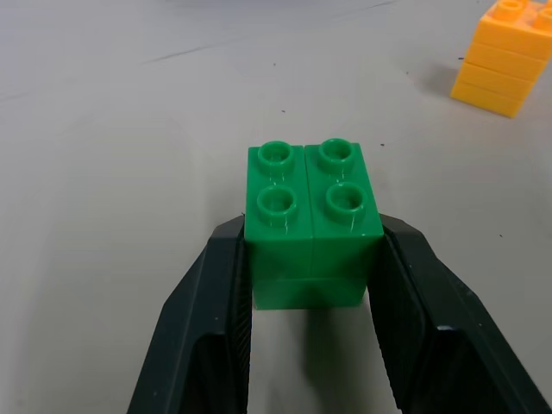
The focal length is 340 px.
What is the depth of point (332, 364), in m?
0.087
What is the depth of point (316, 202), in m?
0.083
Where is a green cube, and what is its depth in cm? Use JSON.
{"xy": [316, 222], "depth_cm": 7.9}
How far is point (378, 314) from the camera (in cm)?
8.3
